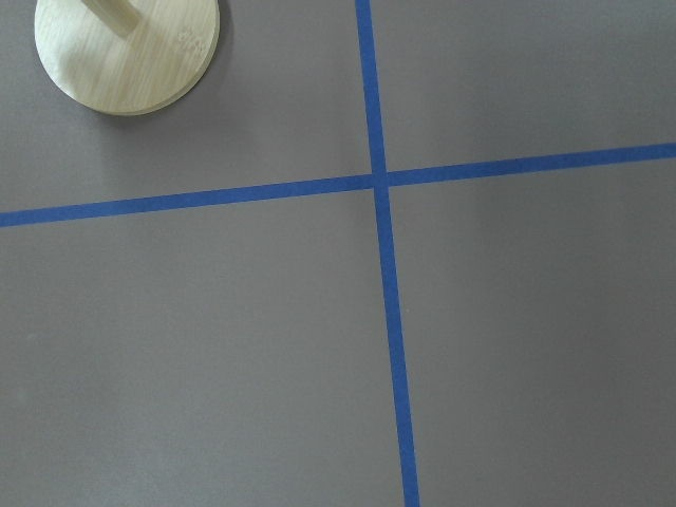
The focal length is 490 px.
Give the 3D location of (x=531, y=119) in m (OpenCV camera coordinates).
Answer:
(0.130, -0.092, 0.330)

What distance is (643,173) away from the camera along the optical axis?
1.069 feet

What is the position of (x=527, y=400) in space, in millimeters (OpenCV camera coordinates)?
(126, 96, 326)

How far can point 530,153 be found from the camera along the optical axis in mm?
330

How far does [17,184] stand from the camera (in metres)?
0.346

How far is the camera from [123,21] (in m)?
0.319

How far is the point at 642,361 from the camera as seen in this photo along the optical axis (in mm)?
323

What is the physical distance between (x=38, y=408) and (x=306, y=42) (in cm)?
31.5

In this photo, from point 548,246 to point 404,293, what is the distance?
101 millimetres

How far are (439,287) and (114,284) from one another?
224 mm

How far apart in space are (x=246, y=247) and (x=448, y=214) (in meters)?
0.139

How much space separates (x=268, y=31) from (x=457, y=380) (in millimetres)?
271

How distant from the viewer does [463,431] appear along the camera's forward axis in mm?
328

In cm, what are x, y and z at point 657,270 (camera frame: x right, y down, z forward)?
(21.1, 1.0, 32.4)

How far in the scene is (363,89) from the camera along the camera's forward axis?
0.336 m

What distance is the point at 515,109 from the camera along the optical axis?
33.1 centimetres

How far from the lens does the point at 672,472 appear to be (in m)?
0.321

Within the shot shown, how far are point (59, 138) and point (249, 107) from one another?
13.7 cm
